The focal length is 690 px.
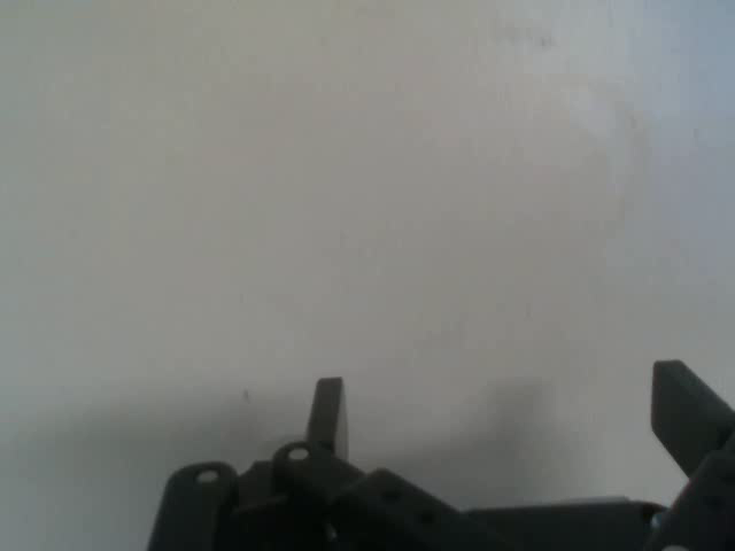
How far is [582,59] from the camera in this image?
0.836ft

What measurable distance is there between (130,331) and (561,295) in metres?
0.16

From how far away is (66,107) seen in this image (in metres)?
0.25

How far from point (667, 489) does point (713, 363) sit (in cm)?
5.1

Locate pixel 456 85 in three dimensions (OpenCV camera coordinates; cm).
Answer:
(3.2, -6.9, 25.4)

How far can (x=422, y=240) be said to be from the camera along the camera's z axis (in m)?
0.26

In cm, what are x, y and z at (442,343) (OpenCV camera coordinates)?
(2.8, 2.6, 26.0)

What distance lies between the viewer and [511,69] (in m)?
0.25

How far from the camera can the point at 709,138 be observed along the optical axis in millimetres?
258

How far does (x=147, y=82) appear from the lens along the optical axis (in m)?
0.25

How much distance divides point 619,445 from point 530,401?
0.125ft

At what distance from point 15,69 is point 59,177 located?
1.62 inches

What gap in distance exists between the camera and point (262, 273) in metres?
0.26

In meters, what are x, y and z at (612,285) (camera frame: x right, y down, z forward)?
(0.091, 0.004, 0.260)

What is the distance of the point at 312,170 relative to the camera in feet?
0.84

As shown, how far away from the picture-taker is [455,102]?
0.835ft

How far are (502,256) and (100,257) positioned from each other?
0.484 ft

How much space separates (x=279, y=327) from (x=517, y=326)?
8.9cm
